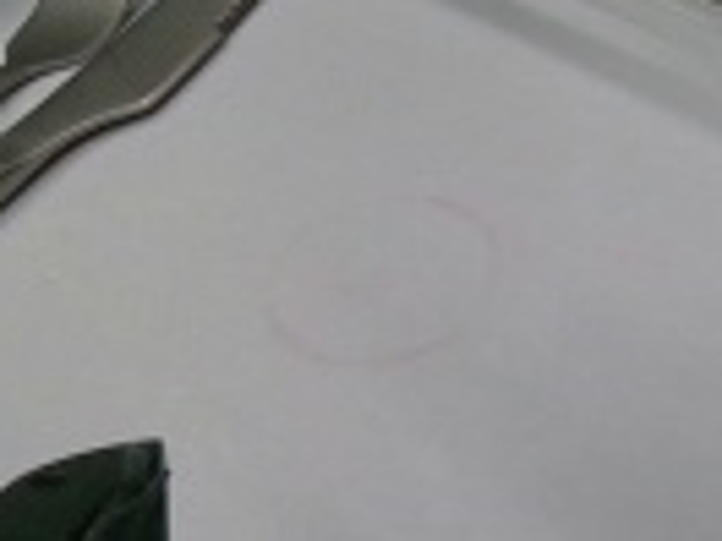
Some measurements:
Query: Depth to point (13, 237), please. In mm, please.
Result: That's 225 millimetres.
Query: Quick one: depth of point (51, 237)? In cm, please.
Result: About 22.3 centimetres from the camera.
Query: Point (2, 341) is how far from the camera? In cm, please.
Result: Roughly 20.5 centimetres.
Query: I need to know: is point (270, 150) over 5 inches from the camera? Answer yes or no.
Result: Yes
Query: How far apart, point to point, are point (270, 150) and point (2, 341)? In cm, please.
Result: Straight line: 6.0 centimetres.
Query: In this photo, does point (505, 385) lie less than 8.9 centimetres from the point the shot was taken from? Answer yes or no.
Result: No
